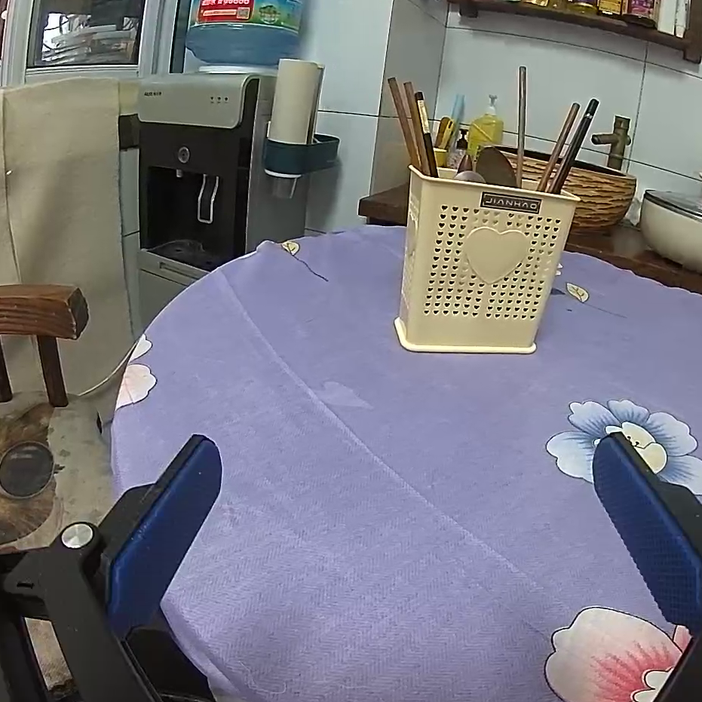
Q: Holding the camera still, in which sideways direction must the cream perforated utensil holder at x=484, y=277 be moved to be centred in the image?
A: left
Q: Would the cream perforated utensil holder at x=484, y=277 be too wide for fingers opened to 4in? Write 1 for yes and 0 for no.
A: 1
